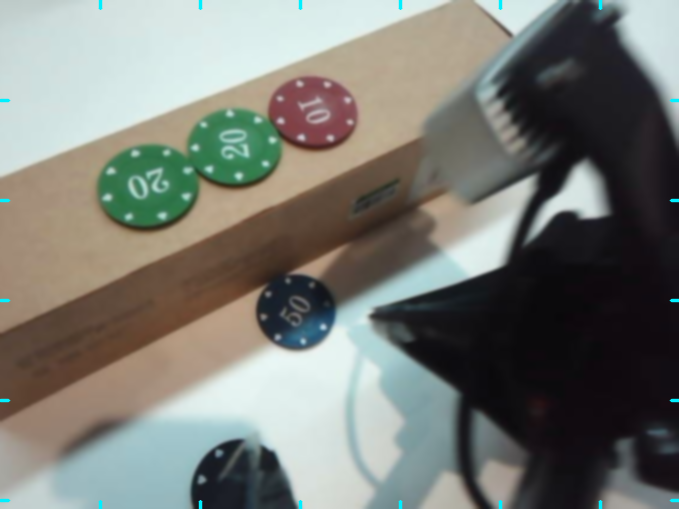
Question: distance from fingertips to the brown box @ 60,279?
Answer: approximately 13.3 cm

